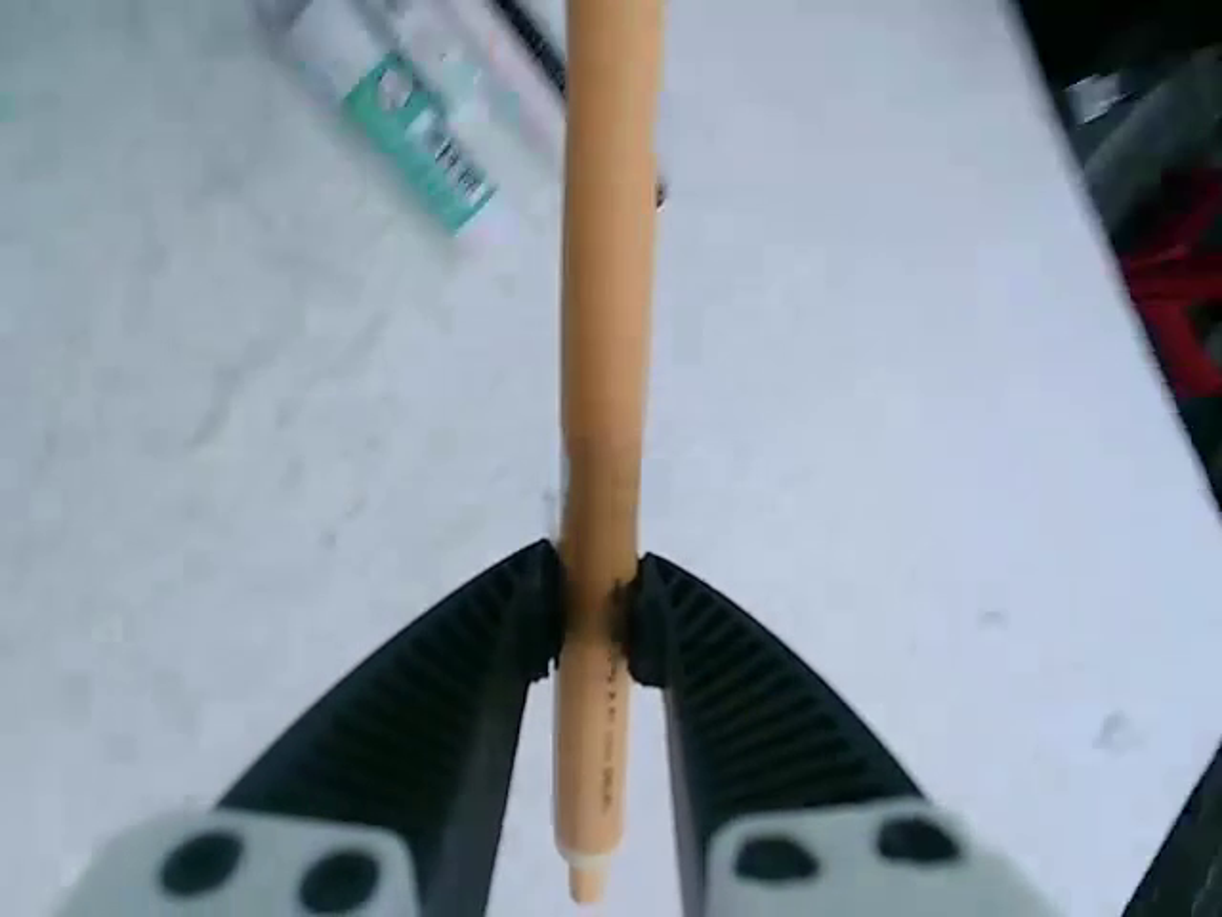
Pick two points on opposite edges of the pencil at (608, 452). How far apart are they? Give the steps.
Actual size ≈ 1.1 cm
Endpoints: (561, 451), (640, 453)
Size in pixels = √((640 − 561)² + (453 − 451)²) = 79 px
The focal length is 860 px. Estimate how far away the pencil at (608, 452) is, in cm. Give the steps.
Depth = focal length × actual size / size in pixels = 860 × 1.1 / 79 = 12.0 cm
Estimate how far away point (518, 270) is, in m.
0.302
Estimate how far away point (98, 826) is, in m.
0.251
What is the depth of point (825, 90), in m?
0.359
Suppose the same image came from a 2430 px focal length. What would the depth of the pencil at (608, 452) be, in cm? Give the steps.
Depth = focal length × actual size / size in pixels = 2430 × 1.1 / 79 = 33.8 cm
